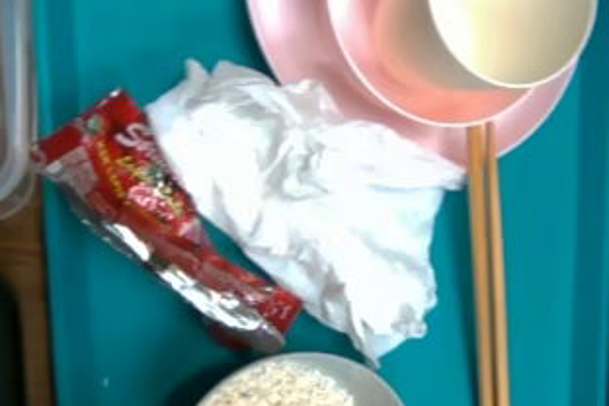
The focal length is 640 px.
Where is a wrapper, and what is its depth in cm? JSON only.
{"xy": [159, 219], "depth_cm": 28.6}
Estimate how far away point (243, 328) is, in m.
0.290
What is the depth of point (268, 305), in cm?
30.1
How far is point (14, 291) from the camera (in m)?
0.287
